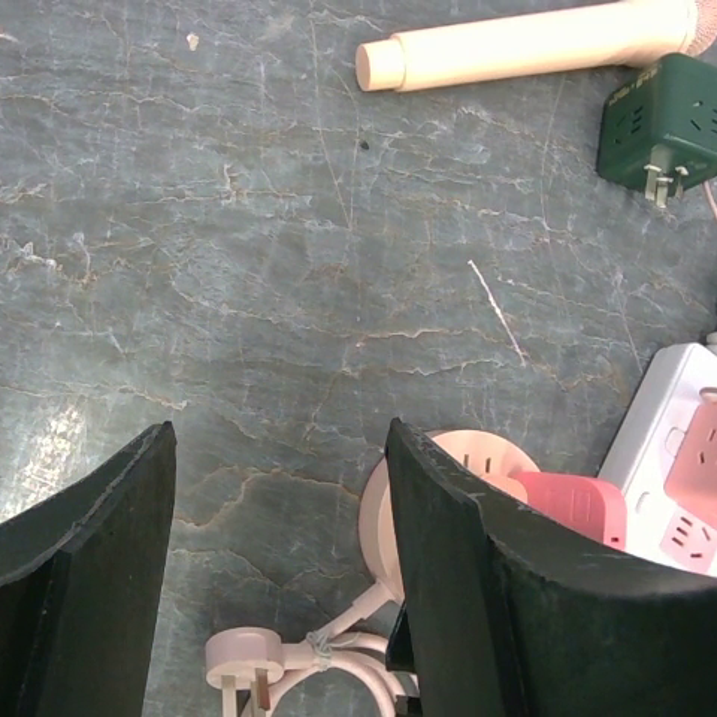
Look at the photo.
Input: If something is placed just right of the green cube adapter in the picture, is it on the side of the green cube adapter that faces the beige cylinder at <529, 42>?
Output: No
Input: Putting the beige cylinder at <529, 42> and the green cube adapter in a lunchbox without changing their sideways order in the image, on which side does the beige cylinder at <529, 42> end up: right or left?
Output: Left
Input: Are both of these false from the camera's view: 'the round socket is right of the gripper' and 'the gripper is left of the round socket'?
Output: No
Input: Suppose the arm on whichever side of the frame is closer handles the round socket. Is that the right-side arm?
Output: Yes
